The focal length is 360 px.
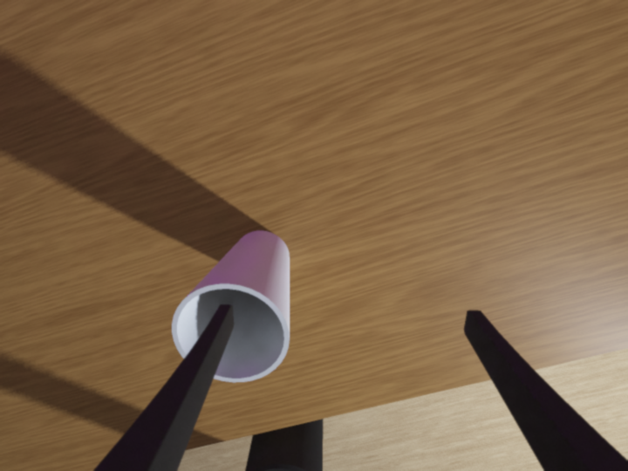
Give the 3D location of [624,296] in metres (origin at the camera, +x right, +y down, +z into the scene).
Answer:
(0.275, 0.054, 0.315)

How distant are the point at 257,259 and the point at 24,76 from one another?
8.77 inches

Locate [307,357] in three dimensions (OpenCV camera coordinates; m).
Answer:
(-0.006, 0.119, 0.347)

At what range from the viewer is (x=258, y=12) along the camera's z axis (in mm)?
244

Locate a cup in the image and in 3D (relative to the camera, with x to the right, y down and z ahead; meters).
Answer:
[252, 316], at (-0.046, 0.061, 0.269)

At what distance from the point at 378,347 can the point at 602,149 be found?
0.24 metres

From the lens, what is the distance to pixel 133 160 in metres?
0.28

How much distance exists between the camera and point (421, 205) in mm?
290

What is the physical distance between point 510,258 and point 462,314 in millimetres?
65

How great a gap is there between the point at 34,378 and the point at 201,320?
0.876 feet

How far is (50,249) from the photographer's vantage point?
1.026 feet

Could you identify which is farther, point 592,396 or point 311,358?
point 592,396

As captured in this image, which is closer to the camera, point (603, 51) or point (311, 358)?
point (603, 51)

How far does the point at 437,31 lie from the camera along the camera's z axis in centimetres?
24.5

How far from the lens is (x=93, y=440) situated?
15.56 inches

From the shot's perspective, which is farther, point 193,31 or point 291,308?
point 291,308

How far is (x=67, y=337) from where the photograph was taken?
346 mm

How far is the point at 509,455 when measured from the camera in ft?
5.31
